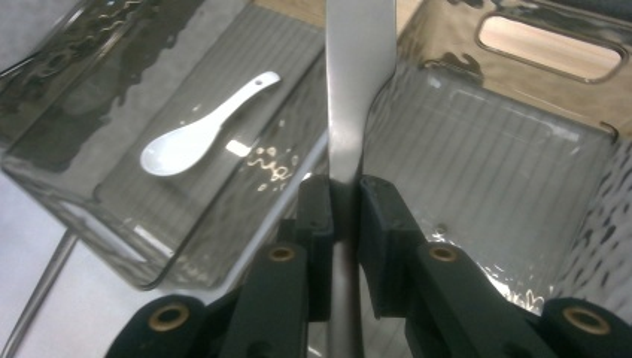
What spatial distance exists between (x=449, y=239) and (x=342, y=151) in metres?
0.17

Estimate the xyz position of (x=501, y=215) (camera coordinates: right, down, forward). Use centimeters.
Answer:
(13.0, 2.5, 22.5)

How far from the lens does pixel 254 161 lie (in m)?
0.20

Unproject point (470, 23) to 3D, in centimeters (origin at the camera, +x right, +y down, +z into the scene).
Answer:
(11.0, -11.1, 22.9)

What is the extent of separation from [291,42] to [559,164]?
0.24m

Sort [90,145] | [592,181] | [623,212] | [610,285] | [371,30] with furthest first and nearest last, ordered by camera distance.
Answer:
[90,145] > [592,181] > [623,212] > [610,285] > [371,30]

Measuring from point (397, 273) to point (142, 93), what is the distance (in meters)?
0.31

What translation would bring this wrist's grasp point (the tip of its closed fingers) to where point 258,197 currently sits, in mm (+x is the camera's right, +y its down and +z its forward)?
(-48, 6, 111)

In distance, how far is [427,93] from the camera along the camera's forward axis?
0.871 ft

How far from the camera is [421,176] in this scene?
241 millimetres

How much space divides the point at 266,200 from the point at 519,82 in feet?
0.69

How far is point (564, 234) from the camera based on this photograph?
215 millimetres

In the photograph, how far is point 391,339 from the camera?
0.21m

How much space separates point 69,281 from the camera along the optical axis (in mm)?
260

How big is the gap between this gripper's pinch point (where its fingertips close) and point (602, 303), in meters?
0.15

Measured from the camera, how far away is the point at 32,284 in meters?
0.27

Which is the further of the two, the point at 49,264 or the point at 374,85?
the point at 49,264

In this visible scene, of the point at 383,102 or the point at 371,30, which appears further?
the point at 383,102

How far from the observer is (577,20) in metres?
0.19

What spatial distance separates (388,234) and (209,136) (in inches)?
9.02

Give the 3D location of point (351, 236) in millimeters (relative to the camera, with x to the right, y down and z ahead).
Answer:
(10, 16, 91)

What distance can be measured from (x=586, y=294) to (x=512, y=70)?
15.8cm

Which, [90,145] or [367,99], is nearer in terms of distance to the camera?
[367,99]

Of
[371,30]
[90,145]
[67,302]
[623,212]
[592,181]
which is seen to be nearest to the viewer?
[371,30]

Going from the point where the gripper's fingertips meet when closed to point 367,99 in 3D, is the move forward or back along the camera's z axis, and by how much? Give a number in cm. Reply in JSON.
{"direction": "back", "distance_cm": 2.4}

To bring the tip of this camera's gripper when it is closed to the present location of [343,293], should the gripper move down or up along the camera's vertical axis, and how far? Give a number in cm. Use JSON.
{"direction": "down", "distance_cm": 2.5}

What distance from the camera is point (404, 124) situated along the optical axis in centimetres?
25.9
